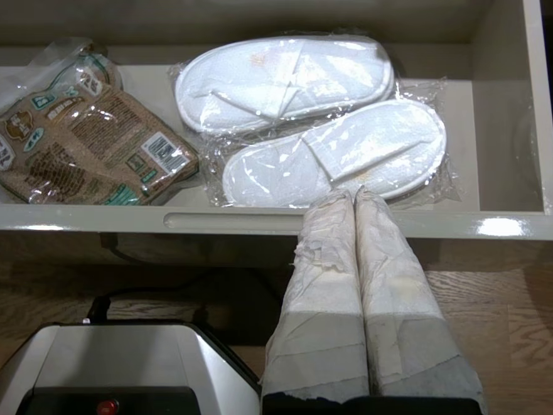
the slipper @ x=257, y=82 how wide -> 10.8 centimetres
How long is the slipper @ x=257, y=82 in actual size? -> 27.8 centimetres
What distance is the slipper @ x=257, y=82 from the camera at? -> 50.8 centimetres
